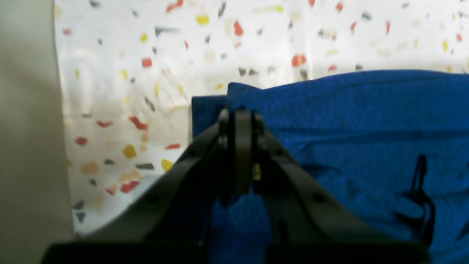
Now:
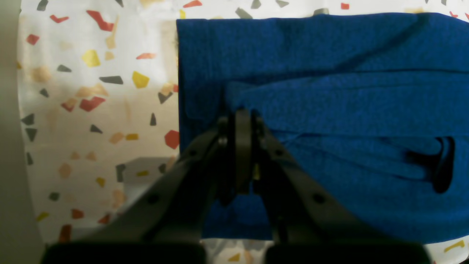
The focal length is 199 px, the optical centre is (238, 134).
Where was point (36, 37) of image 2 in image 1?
[85, 139]
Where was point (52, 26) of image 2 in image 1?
[98, 130]
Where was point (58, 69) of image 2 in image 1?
[104, 162]
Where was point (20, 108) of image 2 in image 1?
[72, 197]
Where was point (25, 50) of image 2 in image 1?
[74, 149]
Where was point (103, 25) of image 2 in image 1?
[139, 125]
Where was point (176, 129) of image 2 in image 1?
hidden
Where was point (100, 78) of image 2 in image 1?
[136, 166]
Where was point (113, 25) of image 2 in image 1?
[146, 125]
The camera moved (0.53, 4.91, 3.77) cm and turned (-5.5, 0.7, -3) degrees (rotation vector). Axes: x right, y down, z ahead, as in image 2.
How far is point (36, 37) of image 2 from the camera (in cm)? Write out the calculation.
Same point in image 1: (85, 139)
Lens distortion: small
Without the rotation = (85, 139) rotated by (5.5, -0.7, 3) degrees = (81, 112)
Parallax in y = 112 − 37 = 75 px
Pixels from centre = 112 − 134 = -22 px
Depth = (focal length × move down − pixels from centre × move ahead) / parallax = (199 × 4.91 − (-22) × 3.77) / 75 = (977.09 − (-82.94)) / 75 = 1060.03 / 75 = 14.1 cm
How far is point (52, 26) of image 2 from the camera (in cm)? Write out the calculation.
Same point in image 1: (98, 130)
Lens distortion: small
Without the rotation = (98, 130) rotated by (5.5, -0.7, 3) degrees = (94, 103)
Parallax in y = 103 − 26 = 77 px
Pixels from centre = 103 − 134 = -31 px
Depth = (focal length × move down − pixels from centre × move ahead) / parallax = (199 × 4.91 − (-31) × 3.77) / 77 = (977.09 − (-116.87)) / 77 = 1093.96 / 77 = 14.2 cm
